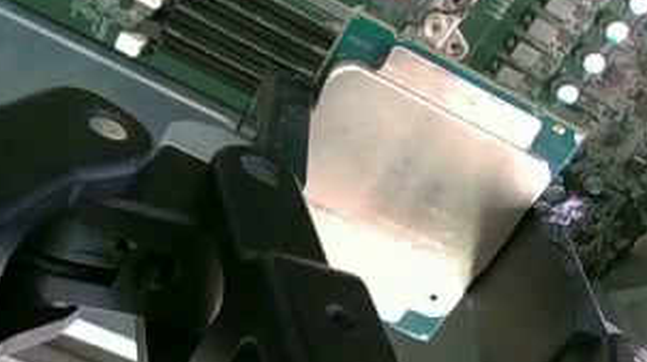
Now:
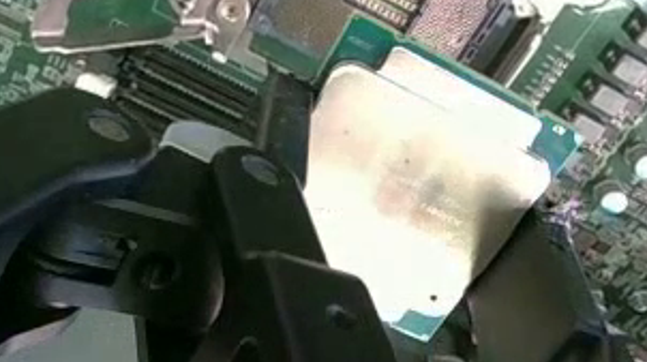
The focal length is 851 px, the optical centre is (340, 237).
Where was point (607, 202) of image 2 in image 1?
[561, 93]
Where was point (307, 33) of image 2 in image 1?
out of view
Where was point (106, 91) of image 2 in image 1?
out of view
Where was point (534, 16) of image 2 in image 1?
out of view
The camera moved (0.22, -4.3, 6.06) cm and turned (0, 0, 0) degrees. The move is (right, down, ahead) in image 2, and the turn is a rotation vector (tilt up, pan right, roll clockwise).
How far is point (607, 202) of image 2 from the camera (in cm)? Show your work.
In image 1: (561, 93)
Lens distortion: small
With the camera's turn undone = (561, 93) rotated by (0, 0, 0) degrees = (561, 93)
Parallax in y = 93 - 202 = -109 px
Pixels from centre = 93 - 237 = -144 px
Depth = (focal length · move down - pixels from centre · move ahead) / parallax = (851 · (-4.3) - (-144) · 6.06) / (-109) = (-3659.3 - (-872.64)) / (-109) = -2786.66 / (-109) = 25.6 cm
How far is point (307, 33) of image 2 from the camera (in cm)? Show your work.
In image 1: out of view, so can't triangulate
Estimated depth ≈ 23.2 cm
